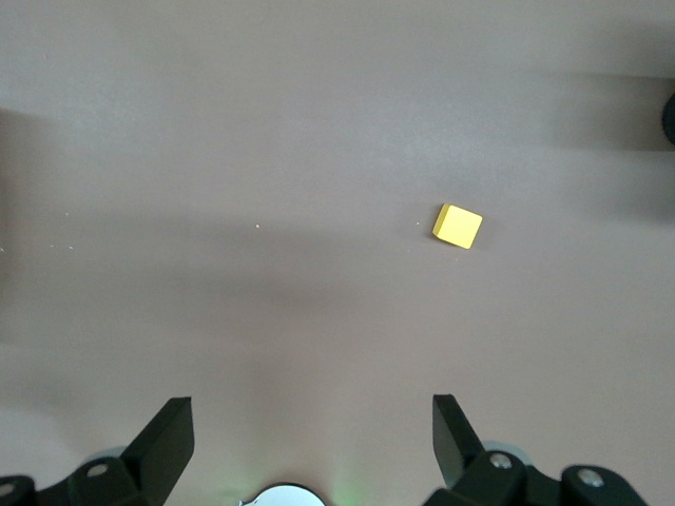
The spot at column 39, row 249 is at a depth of 26.4 in.
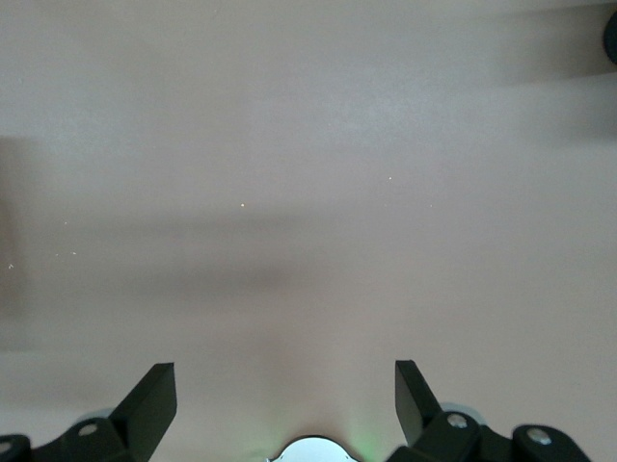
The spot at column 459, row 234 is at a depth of 24.6 in.
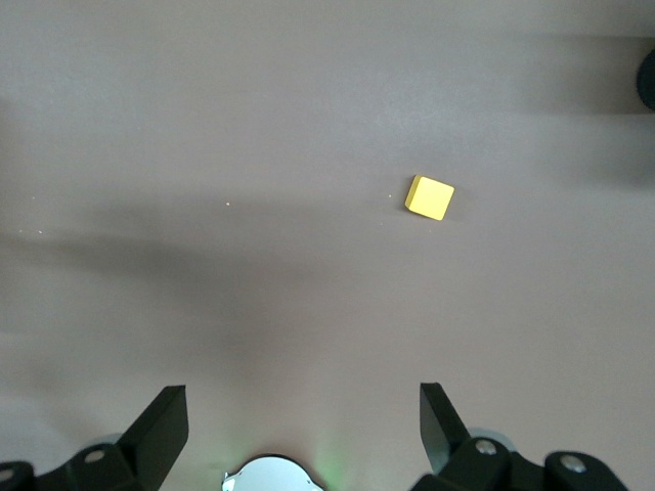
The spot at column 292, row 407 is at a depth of 27.3 in.
